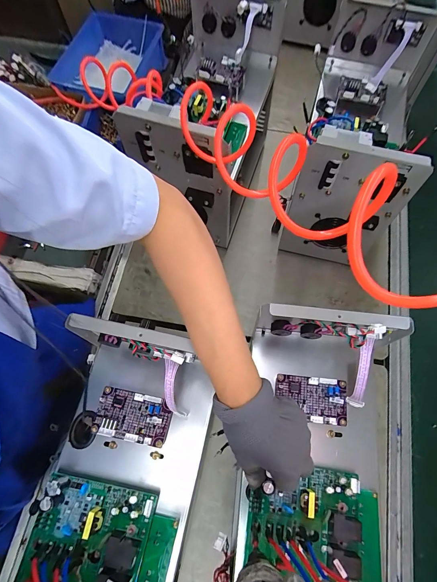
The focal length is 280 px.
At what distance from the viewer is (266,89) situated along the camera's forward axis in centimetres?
71.8

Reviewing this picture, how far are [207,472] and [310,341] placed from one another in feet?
1.02

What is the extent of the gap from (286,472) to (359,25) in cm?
78.5

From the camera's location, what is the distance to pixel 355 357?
0.46 m

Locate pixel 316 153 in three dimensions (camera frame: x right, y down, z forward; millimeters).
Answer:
(145, -194, 445)

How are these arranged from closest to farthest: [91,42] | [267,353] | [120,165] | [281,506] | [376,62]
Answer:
[120,165]
[281,506]
[267,353]
[376,62]
[91,42]

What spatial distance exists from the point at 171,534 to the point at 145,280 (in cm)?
49.0

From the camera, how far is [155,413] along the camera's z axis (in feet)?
1.13

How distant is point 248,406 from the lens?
25.9 cm

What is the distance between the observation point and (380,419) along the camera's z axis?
50.7 centimetres

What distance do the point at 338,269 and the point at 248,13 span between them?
50.6 cm

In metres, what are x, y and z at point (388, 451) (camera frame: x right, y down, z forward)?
(0.329, 0.315, 0.490)

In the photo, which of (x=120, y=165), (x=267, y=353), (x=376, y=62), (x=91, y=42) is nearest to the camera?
(x=120, y=165)

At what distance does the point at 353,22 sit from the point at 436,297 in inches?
26.25

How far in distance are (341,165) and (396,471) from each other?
549mm

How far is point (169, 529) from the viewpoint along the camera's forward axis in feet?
0.99

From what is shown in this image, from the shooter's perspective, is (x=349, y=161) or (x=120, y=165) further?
(x=349, y=161)

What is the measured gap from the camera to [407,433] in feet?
1.64

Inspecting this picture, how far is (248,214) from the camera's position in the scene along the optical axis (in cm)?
71.1

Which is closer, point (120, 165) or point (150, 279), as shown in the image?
point (120, 165)

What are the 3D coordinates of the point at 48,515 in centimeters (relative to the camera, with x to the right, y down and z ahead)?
(-19.7, 26.4, 30.2)

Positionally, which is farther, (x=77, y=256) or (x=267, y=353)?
(x=77, y=256)

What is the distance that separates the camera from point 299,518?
0.29 meters
